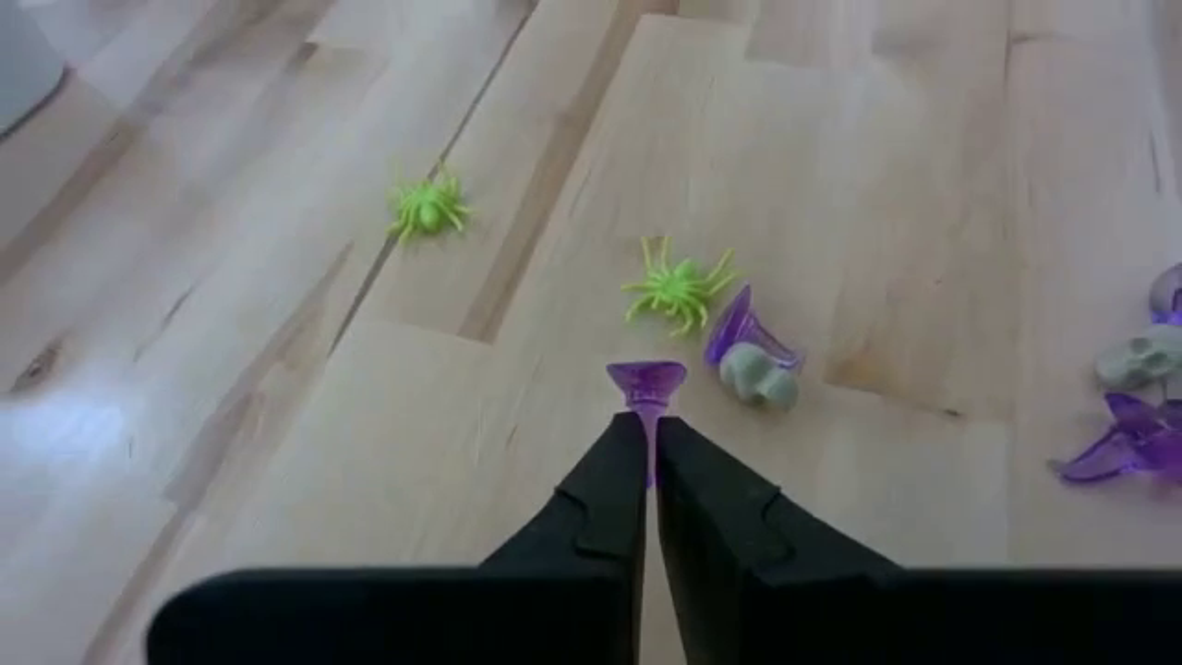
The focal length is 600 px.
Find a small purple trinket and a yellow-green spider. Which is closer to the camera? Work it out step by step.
Small purple trinket: pixel (651, 379), depth ≈ 11.0 cm
Yellow-green spider: pixel (425, 204), depth ≈ 18.8 cm
Depths: 11.0 < 18.8
Closer: small purple trinket
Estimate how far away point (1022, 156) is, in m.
0.183
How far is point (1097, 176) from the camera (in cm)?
17.7
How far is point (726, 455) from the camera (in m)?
0.088
